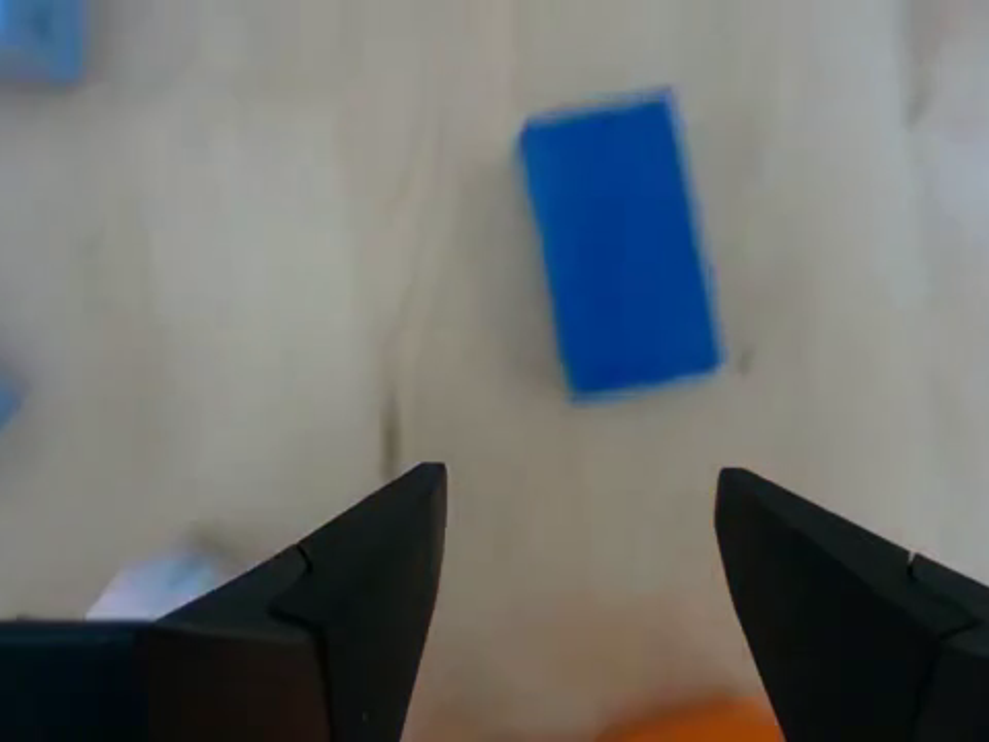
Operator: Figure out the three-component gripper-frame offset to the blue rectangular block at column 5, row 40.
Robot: 10.8 cm to the left, 7.3 cm up and 4.4 cm forward
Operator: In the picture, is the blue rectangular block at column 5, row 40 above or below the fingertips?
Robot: above
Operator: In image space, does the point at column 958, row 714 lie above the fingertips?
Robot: no
